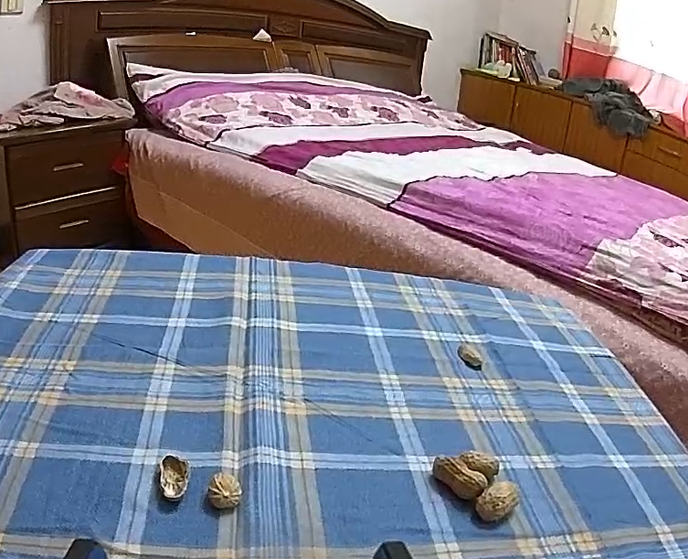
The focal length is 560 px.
Any idea how far the nightstand at pixel (62,187) is from the single nut at pixel (471,356)?
A. 1.08 meters
B. 1.55 meters
C. 0.75 meters
D. 0.52 meters
B

Where along the depth axis is the nightstand at pixel (62,187), counting from the camera?
A. 3.22 meters
B. 1.59 meters
B

The single nut at pixel (471,356): more than 0.33 meters from the lens or not?
A. Yes
B. No
A

Depth to pixel (593,153), please.
A. 1.83 meters
B. 5.04 meters
C. 3.03 meters
C

Where along the depth axis is pixel (605,291), counting from the camera?
A. 1.74 meters
B. 0.87 meters
C. 0.44 meters
D. 0.22 meters
B

Would you say pixel (457,171) is behind pixel (353,86), depth-wise, from the camera's view?
A. No
B. Yes
A

